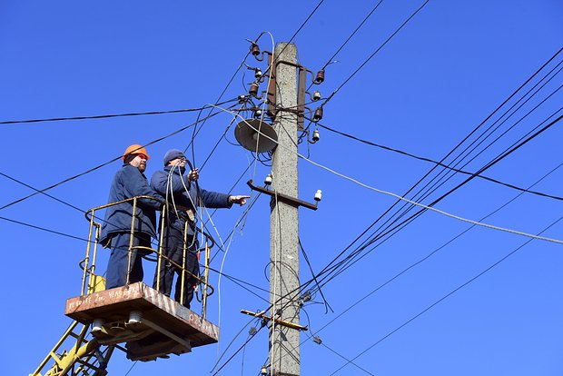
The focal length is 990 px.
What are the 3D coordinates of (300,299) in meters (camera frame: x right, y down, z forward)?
(0.21, 1.24, 11.02)

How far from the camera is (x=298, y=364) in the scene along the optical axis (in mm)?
10539

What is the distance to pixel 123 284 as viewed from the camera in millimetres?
10859

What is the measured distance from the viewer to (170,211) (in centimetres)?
1151

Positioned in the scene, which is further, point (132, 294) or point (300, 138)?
point (300, 138)

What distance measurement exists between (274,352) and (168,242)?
1862 mm

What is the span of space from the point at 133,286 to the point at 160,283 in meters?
0.78

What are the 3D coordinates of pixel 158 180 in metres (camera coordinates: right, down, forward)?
(-1.44, -0.09, 11.61)

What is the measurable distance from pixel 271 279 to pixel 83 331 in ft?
8.50

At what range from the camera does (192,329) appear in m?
11.1

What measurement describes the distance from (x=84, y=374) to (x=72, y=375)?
16 cm

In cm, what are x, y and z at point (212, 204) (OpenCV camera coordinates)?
(-83, 20, 1208)

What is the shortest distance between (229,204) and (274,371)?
2483 mm

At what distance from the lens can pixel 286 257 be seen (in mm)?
11055

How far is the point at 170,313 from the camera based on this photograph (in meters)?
10.7

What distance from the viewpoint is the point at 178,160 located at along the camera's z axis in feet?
39.0

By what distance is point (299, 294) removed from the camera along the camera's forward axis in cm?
1100

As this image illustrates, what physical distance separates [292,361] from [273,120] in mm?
3079

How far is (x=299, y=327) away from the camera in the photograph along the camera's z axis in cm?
1079
